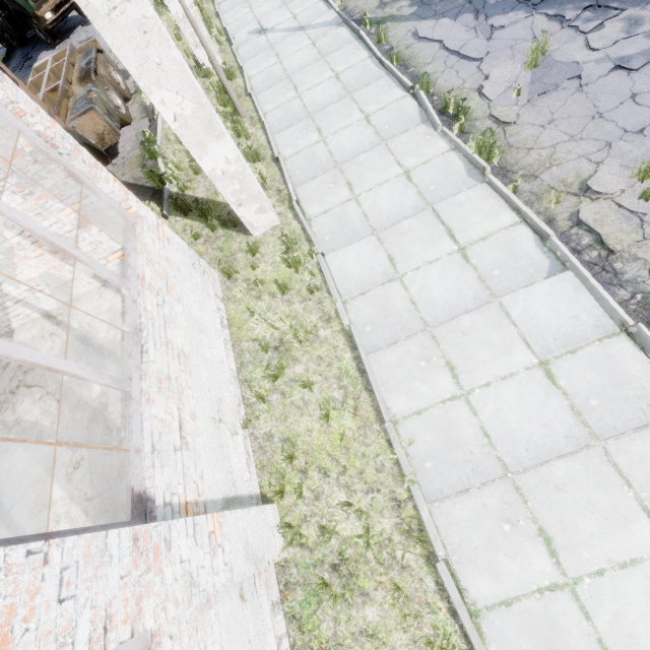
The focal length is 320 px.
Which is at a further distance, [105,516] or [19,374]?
[19,374]

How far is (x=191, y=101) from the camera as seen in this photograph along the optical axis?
4270mm

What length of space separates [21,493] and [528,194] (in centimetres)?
817

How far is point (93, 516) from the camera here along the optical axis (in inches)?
144

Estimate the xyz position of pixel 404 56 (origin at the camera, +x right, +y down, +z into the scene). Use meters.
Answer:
(1.82, -6.12, 7.41)

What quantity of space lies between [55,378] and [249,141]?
6425 mm

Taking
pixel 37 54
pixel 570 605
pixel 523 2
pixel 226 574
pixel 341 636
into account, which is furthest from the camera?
pixel 37 54

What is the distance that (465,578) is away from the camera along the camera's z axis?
3420 millimetres

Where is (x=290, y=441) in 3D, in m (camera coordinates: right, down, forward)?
(-0.46, 1.56, 4.36)

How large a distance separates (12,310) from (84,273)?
4.61 ft

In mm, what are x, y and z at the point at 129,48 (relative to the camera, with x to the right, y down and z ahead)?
(-2211, -3130, 3676)

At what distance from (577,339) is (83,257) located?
5.68m

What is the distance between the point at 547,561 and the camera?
3287 millimetres

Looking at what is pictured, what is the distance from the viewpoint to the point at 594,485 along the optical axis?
3.41 meters

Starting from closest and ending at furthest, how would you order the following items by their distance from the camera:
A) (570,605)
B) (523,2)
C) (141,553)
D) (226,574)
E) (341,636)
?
1. (141,553)
2. (226,574)
3. (570,605)
4. (341,636)
5. (523,2)

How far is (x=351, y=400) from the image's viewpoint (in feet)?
14.4

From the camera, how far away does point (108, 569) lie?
1991mm

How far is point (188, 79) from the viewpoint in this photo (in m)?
4.07

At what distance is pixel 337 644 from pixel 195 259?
559 centimetres

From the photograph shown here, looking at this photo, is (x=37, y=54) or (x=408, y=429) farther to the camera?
(x=37, y=54)

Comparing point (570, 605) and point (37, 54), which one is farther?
point (37, 54)

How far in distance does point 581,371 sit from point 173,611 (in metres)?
4.65

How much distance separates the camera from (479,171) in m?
5.49
